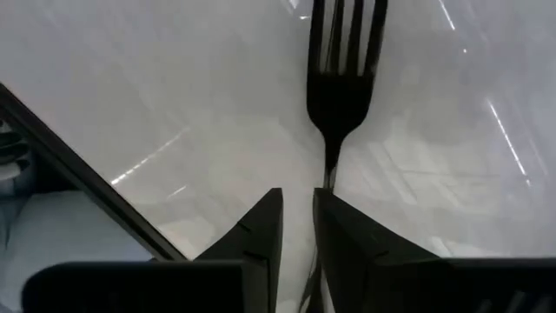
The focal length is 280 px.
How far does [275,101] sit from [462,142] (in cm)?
7.8

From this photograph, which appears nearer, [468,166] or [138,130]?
[468,166]

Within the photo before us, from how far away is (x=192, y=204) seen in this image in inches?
6.09

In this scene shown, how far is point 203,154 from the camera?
5.47 inches

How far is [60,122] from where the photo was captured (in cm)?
14.6

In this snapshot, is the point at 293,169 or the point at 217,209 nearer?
the point at 293,169

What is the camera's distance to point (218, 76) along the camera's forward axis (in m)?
0.120

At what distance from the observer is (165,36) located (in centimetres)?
11.7

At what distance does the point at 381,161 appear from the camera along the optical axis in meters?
0.124

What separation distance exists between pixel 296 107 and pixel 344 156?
3.1 cm

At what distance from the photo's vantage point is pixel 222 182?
14.4 centimetres

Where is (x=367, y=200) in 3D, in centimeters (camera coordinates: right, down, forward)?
(4.4, 2.2, 13.5)

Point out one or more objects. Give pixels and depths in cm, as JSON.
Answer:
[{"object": "dark fork", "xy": [342, 74], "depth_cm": 10.5}]

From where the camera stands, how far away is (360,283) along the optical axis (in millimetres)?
66

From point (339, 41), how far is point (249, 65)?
0.120 ft

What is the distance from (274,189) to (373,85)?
5.4 centimetres

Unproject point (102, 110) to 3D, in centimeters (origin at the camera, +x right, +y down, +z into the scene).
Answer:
(-8.5, -2.2, 13.8)
